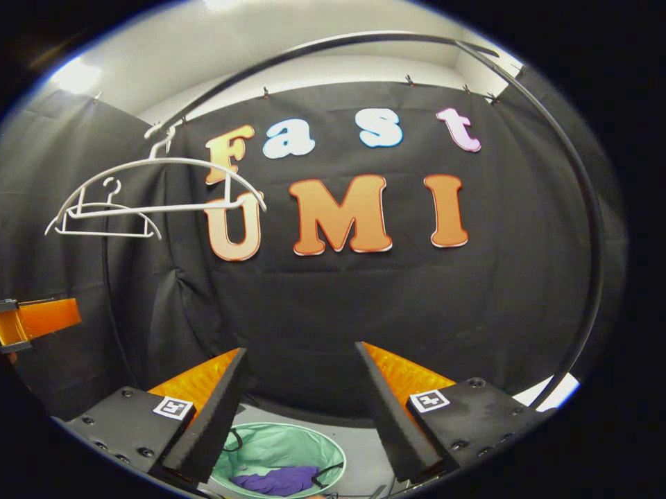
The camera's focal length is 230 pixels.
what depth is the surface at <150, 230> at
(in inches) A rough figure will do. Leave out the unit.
29
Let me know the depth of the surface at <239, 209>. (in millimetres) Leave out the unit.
841
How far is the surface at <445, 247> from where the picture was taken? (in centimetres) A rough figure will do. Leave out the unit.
83
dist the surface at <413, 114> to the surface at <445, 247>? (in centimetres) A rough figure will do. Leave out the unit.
77
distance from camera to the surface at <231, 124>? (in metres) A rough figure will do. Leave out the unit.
0.91
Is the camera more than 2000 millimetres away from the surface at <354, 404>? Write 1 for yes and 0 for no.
0
